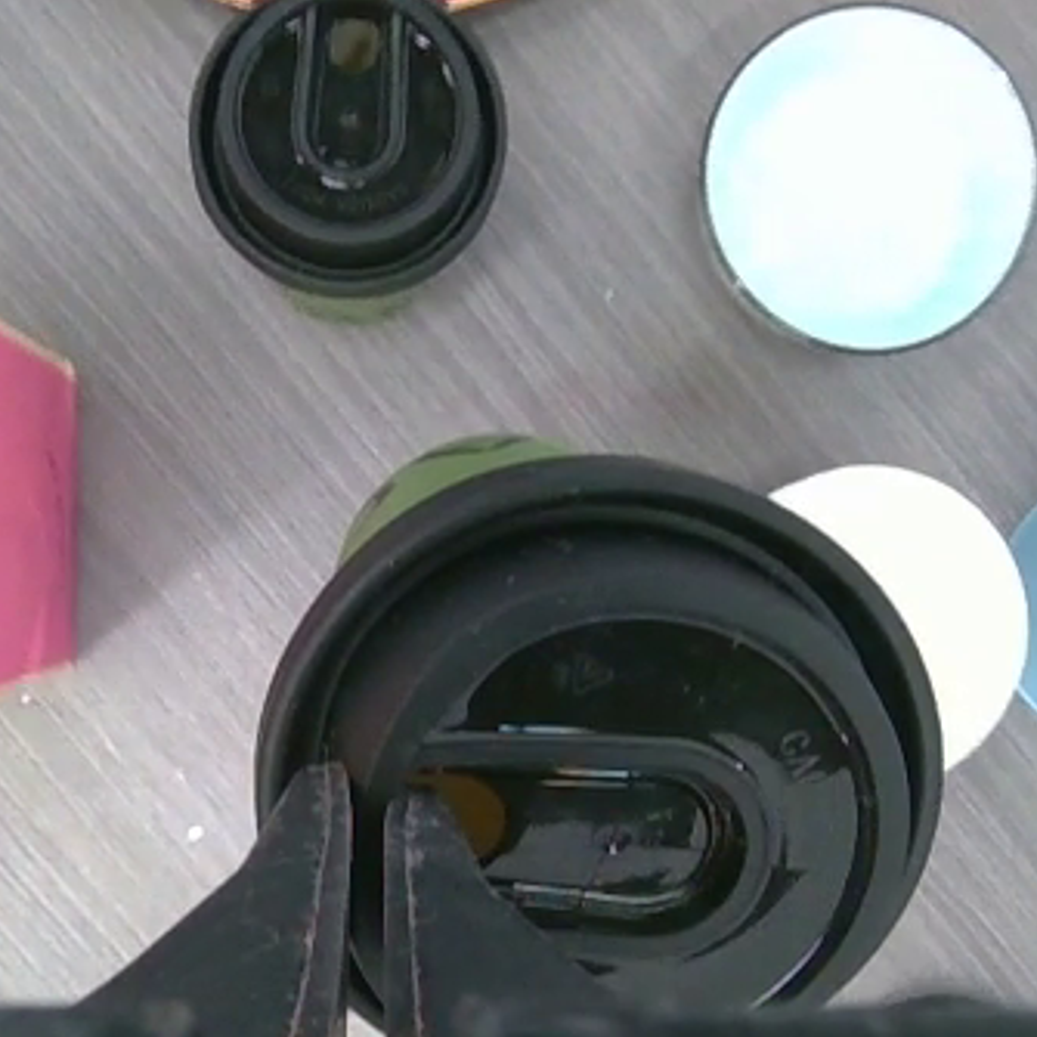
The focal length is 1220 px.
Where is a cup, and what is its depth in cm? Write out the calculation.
Location: (348, 109)
Endpoints: (236, 248), (459, 25)
Apparent span = √((459 - 236)² + (248 - 25)²) = 315 px
Physical span ≈ 8.5 cm
Depth = focal length · physical span / apparent span = 1220 · 8.5 / 315 = 32.9 cm
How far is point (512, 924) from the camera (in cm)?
9.4
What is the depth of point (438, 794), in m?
0.141
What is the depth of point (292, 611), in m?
0.453
